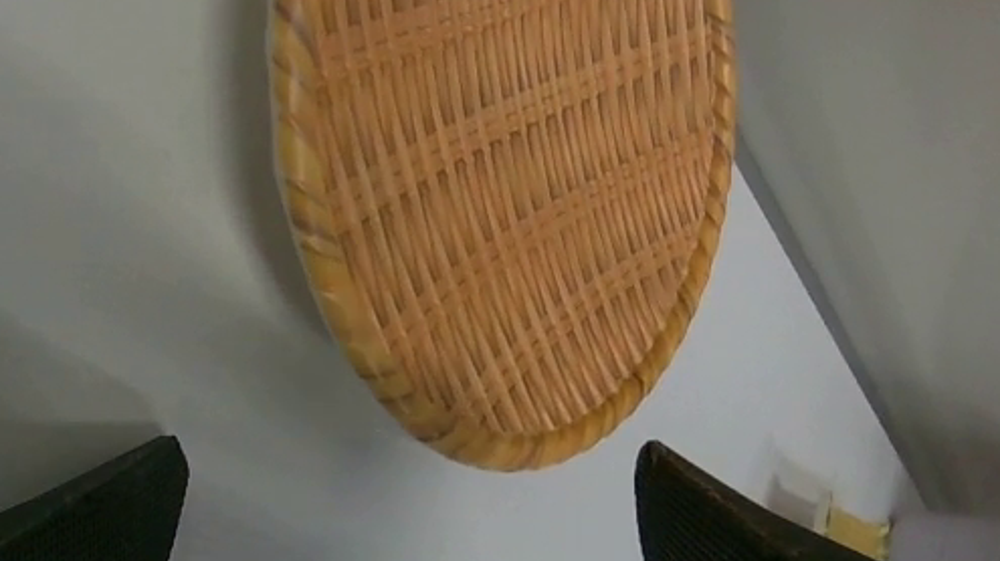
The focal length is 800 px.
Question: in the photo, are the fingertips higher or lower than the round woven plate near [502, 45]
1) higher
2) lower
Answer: 2)

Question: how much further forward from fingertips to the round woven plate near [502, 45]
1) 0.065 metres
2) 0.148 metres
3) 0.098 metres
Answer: 3)

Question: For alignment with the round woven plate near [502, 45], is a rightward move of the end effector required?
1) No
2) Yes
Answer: 2)

